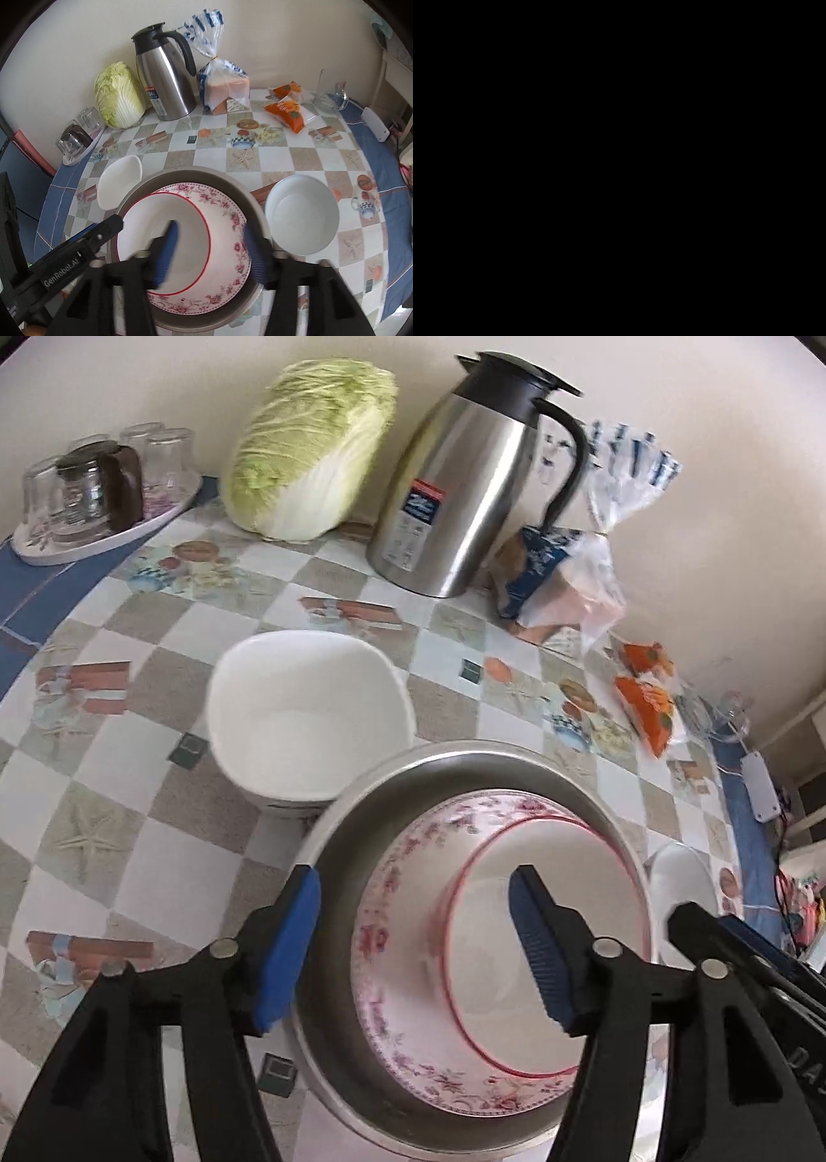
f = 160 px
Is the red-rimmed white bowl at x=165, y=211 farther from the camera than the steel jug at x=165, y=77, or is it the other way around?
the steel jug

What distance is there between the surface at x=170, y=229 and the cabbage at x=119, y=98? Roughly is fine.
41 centimeters

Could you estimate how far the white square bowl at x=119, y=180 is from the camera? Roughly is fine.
31 centimeters

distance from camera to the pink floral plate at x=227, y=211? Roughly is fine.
21 centimeters

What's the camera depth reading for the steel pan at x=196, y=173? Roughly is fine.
23 centimeters

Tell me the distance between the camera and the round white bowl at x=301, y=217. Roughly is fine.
21 centimeters

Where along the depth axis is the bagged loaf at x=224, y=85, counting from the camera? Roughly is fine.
30 centimeters

